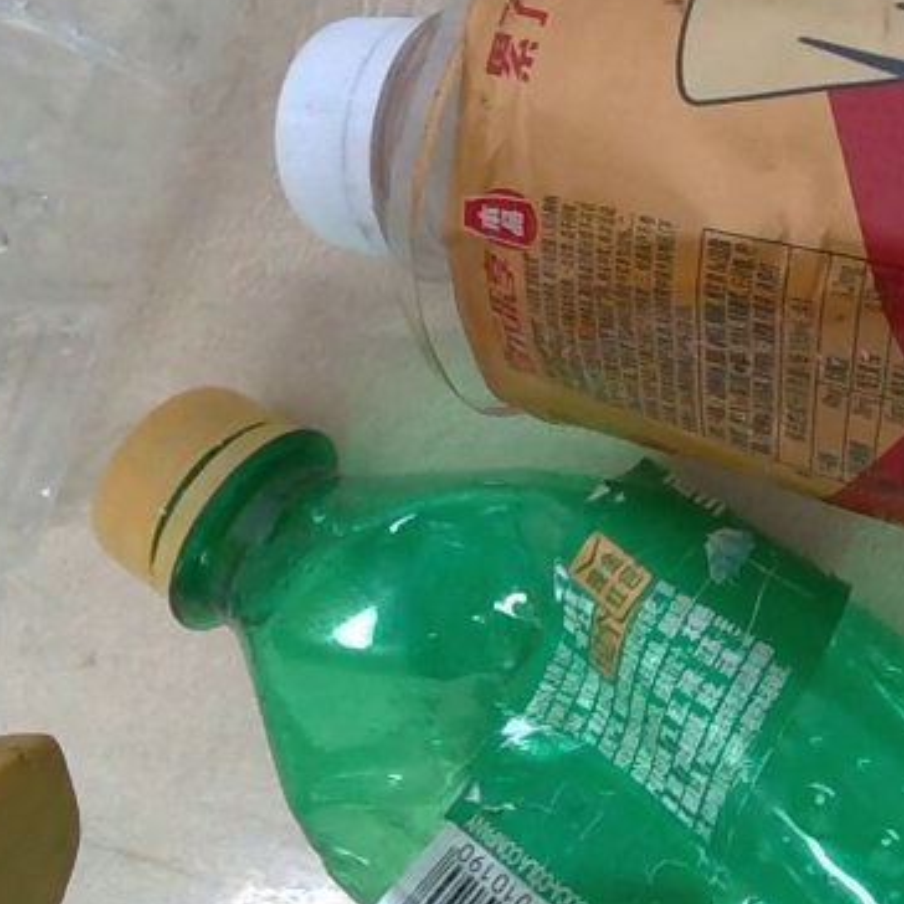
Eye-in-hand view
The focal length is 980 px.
If this photo were flipped upside down, would the green bottle at x=609, y=758 appear below the white cap at x=334, y=88?
no
To help someone find the white cap at x=334, y=88, should I tell them to look right of the green bottle at x=609, y=758 in the image?
no
Were the photo printed and hung upside down on a wall, which of the green bottle at x=609, y=758 or the yellow cap at x=202, y=435 would be seen nearer the floor?
the yellow cap
Would a robot that believes the green bottle at x=609, y=758 is further right than the white cap at x=334, y=88 in this view be mistaken?
no
